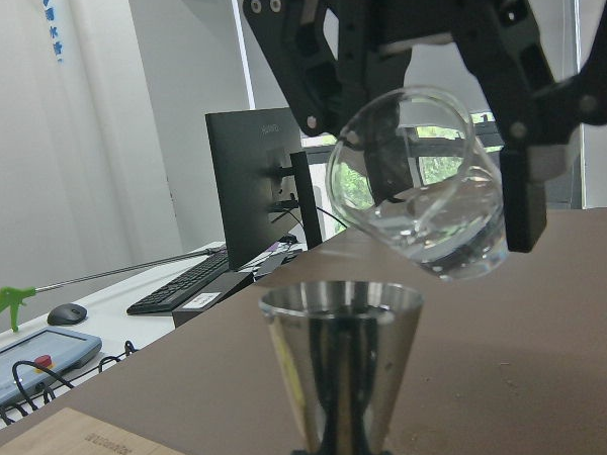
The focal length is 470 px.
Q1. Give the 3D distance separating the monitor located at [261, 170] and the spot at pixel [150, 31]. Roughly is fine.
A1. 164 centimeters.

Q2. I'm trying to tell which is farther from the camera, the spot at pixel [486, 389] or the monitor located at [261, 170].
A2. The monitor located at [261, 170].

Q3. Q: distance between the spot at pixel [38, 47] and the spot at pixel [89, 178]? Roughly is fine.
A3. 80 centimeters.

